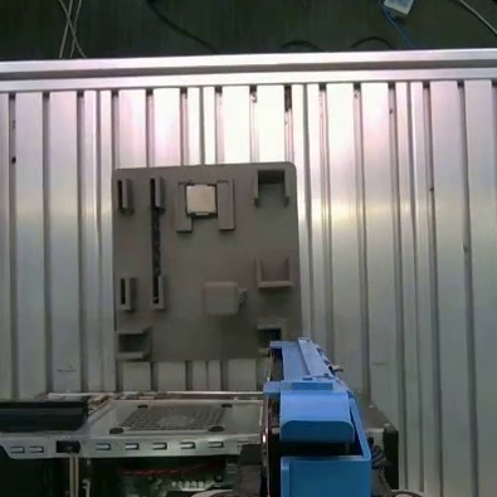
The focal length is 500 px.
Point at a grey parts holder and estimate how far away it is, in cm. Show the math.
Position in the image: (206, 266)
Edges: (203, 167), (210, 359)
Apparent size = √((210 − 203)² + (359 − 167)²) = 192 px
Real size ≈ 21.6 cm
Depth = focal length × real size ÷ apparent size = 500 × 21.6 ÷ 192 = 56.2 cm
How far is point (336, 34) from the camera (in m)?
1.421
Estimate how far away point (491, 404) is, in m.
0.563
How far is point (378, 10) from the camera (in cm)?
142.2
